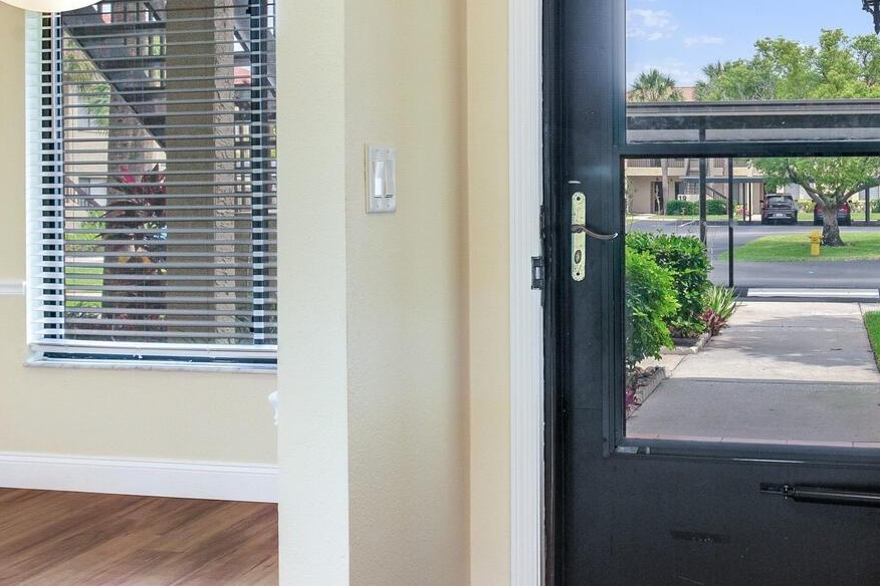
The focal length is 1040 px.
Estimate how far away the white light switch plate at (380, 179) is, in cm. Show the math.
Edges: (382, 147), (381, 213)
Real span ≈ 11.5 cm
Span in the image = √((382 − 381)² + (213 − 147)²) = 66 px
Depth = focal length × real span / span in the image = 1040 × 11.5 / 66 = 181.2 cm
